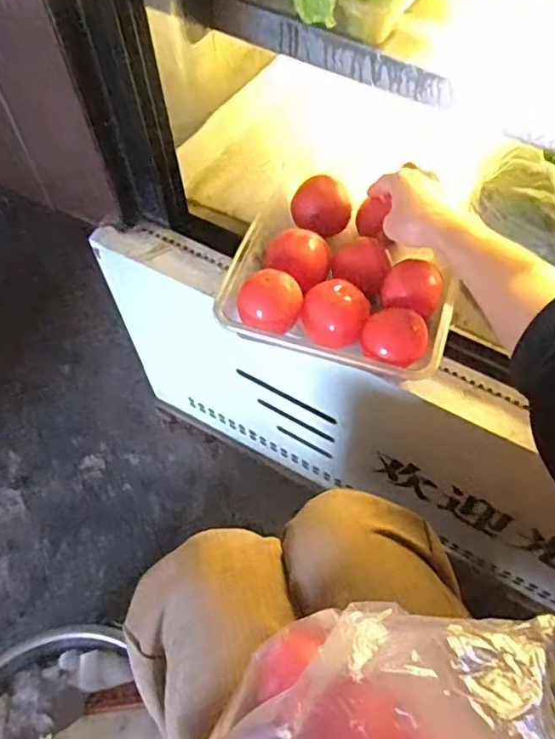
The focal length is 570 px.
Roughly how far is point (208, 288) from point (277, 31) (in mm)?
286

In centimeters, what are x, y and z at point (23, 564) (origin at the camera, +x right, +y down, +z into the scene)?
(-40.2, 31.3, 93.1)

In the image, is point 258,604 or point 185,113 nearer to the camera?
point 258,604

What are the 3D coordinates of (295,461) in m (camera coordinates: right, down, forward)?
(0.031, 0.150, 0.908)

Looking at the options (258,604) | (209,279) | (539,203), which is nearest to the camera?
(258,604)

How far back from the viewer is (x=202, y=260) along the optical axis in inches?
27.10

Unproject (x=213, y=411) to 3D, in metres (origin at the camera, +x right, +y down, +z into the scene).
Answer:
(-0.103, 0.071, 0.944)

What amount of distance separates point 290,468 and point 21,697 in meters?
0.478

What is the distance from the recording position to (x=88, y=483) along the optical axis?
994 millimetres

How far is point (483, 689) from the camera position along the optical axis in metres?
0.238

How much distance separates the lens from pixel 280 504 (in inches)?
38.44

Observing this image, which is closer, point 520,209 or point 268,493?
point 520,209

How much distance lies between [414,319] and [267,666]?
0.343 m

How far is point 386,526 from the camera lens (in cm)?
45.9

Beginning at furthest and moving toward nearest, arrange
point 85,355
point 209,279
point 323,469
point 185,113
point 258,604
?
1. point 85,355
2. point 323,469
3. point 185,113
4. point 209,279
5. point 258,604

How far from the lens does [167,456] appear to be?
1017 millimetres

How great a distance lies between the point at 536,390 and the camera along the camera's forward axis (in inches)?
15.05

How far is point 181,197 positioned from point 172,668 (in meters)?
0.509

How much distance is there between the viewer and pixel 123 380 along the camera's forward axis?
109.2cm

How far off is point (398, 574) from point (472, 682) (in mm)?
192

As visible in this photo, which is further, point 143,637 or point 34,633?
point 34,633

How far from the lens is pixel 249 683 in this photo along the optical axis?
376 mm

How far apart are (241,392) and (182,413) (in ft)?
0.583
